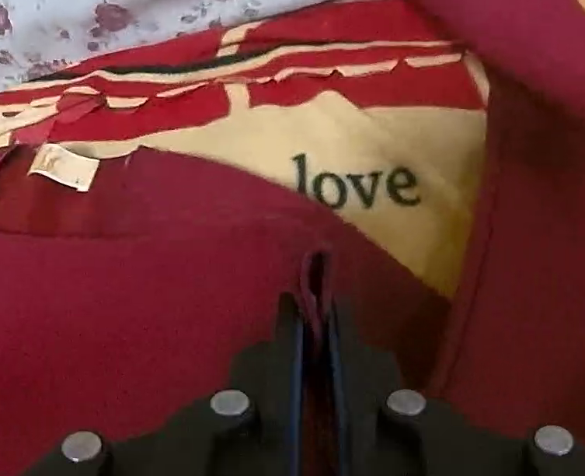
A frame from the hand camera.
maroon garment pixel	(79, 309)
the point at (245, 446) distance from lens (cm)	7.7
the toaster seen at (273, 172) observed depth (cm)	no toaster in this image
